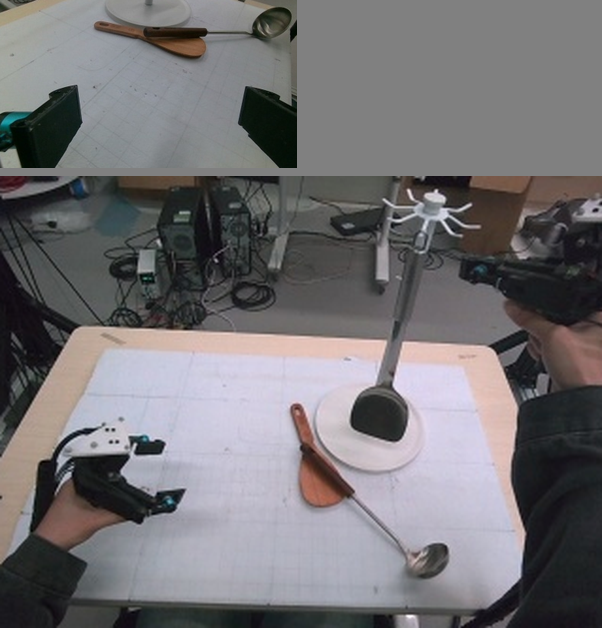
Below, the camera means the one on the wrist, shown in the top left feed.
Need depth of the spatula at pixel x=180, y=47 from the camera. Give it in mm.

304 millimeters.

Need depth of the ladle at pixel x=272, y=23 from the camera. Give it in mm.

357 millimeters.

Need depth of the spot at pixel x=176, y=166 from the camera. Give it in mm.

177 millimeters.

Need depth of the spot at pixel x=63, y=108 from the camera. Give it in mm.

74 millimeters.

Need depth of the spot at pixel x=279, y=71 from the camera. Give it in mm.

305 millimeters.

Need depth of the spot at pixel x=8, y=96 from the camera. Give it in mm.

209 millimeters.

